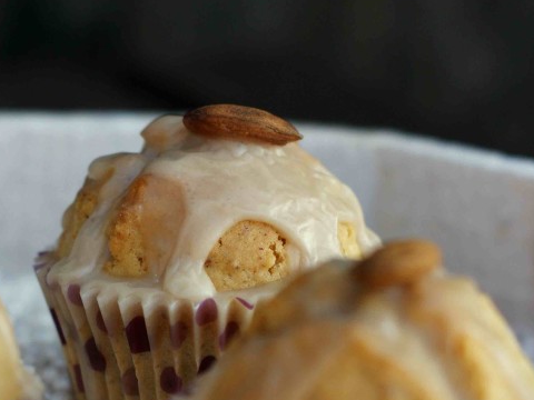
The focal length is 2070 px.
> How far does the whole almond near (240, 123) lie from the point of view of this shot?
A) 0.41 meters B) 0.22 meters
A) 0.41 meters
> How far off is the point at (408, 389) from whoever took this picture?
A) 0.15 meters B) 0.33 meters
B) 0.33 meters
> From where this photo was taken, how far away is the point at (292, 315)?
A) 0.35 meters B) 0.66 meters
A) 0.35 meters
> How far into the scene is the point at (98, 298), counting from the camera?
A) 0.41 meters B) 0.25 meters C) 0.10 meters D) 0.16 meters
A) 0.41 meters
